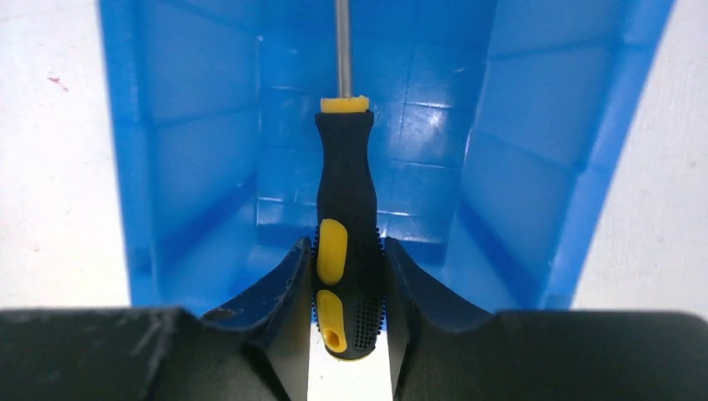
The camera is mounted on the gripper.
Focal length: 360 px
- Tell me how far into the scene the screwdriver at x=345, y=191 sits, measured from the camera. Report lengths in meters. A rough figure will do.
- 0.13 m.
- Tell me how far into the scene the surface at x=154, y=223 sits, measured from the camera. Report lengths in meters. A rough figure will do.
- 0.12 m.
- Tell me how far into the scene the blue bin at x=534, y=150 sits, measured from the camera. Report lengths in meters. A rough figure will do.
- 0.14 m.
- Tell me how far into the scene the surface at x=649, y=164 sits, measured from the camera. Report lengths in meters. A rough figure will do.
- 0.21 m.
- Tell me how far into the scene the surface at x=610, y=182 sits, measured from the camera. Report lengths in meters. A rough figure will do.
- 0.11 m.
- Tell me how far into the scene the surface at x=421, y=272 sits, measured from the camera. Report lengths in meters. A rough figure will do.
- 0.11 m.
